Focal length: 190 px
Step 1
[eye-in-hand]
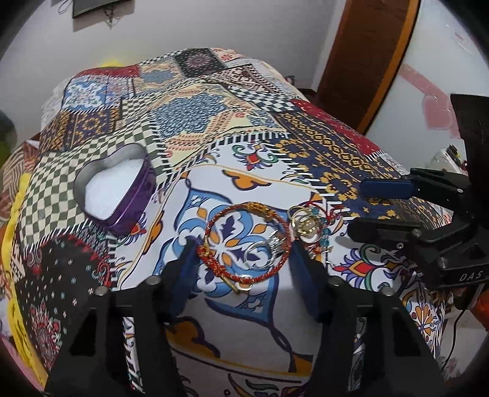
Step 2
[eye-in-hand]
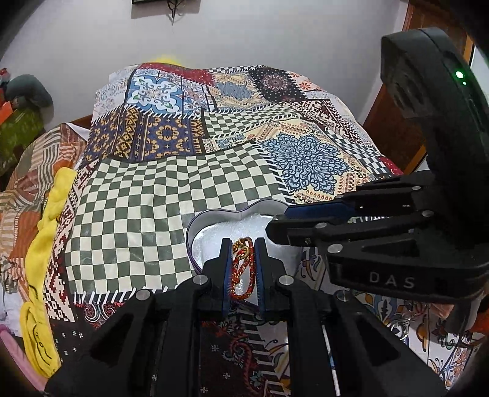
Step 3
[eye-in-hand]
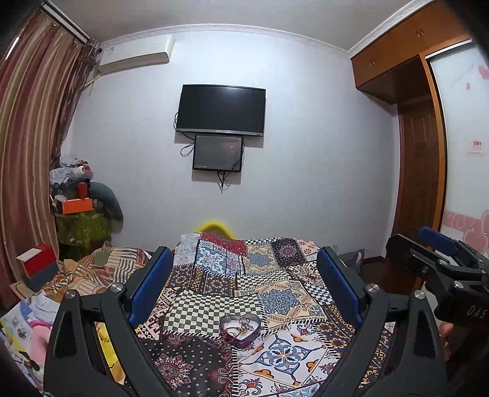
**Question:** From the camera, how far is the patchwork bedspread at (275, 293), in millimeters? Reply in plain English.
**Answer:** Its depth is about 552 millimeters.

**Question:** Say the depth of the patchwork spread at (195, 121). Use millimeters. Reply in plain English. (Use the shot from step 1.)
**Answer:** About 255 millimeters from the camera.

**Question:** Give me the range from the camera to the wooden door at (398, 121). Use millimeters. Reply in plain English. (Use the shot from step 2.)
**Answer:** 1281 millimeters, roughly.

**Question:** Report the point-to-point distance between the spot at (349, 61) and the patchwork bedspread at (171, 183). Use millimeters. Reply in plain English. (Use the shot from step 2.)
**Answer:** It comes to 1871 millimeters.

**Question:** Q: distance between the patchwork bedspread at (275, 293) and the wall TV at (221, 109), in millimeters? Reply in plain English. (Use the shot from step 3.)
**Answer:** Best guess: 1396 millimeters.

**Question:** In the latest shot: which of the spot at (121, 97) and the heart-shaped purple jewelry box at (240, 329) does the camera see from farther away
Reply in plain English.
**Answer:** The spot at (121, 97) is further.

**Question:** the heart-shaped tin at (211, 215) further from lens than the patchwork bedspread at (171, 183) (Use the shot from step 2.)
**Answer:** no

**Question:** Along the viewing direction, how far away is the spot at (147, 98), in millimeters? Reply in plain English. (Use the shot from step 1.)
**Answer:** I'd estimate 368 millimeters.

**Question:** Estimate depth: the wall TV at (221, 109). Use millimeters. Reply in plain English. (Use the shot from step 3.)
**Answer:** The camera is 1436 millimeters from the wall TV at (221, 109).

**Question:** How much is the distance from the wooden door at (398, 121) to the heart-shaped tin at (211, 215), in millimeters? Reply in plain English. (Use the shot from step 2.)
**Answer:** roughly 2040 millimeters

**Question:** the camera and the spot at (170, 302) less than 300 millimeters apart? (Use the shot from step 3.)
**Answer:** no

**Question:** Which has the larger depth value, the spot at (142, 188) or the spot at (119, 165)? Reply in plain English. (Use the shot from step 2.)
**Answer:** Farther: the spot at (119, 165)

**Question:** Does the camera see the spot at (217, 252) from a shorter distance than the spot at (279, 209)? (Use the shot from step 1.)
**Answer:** yes

